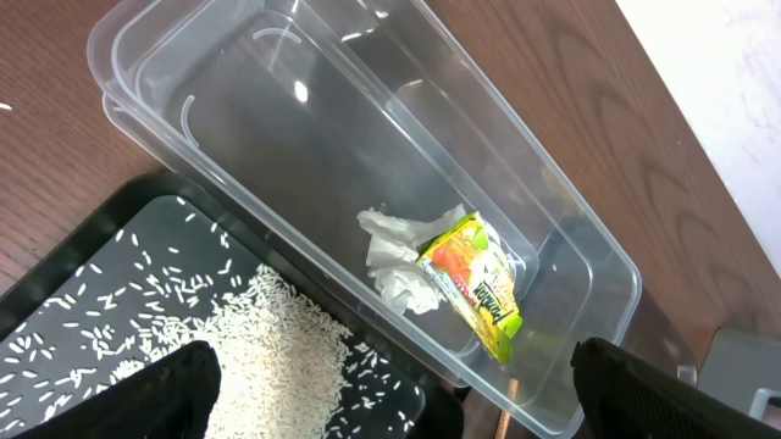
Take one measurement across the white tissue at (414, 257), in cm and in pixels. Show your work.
True size ≈ 6.4 cm
Edges: (412, 221), (417, 312)
Size in the image = √((417 - 412)² + (312 - 221)²) = 91 px
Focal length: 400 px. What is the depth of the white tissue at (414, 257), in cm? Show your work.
Distance from the camera = focal length × true size / size in the image = 400 × 6.4 / 91 = 28.1 cm
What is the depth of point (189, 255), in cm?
24.0
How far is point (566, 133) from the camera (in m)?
0.393
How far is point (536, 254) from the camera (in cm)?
35.5
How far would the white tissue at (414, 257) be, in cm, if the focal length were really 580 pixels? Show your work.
Distance from the camera = focal length × true size / size in the image = 580 × 6.4 / 91 = 40.8 cm
